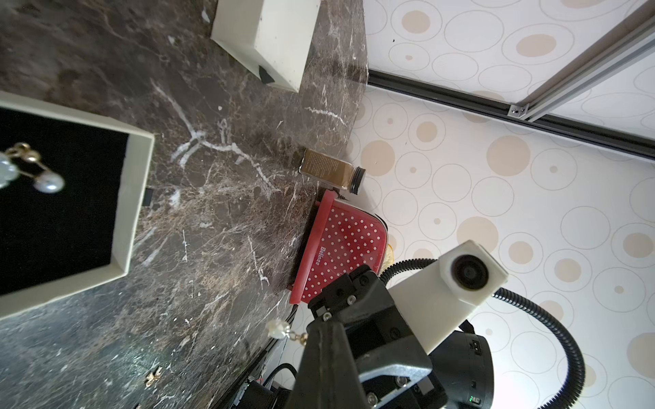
**Which one is closer up, point [329, 274] or point [187, 136]?
A) point [187, 136]
B) point [329, 274]**
A) point [187, 136]

**What's the range from the camera to point [108, 336]?
A) 1.6 inches
B) 0.8 inches
C) 6.4 inches
D) 3.2 inches**
C) 6.4 inches

**depth from camera for point [568, 154]
A) 48.4 inches
B) 23.9 inches
C) 11.8 inches
D) 97.7 inches**
B) 23.9 inches

**How far away does point [303, 361] sit from the point where this was shot?
A) 2.8 inches
B) 1.3 inches**
A) 2.8 inches

**Tell me the distance between the camera and point [406, 90].
A) 14.5 inches
B) 26.7 inches**
B) 26.7 inches

**Can you tell if point [494, 194] is more than 50 inches away from the camera?
A) Yes
B) No**
B) No

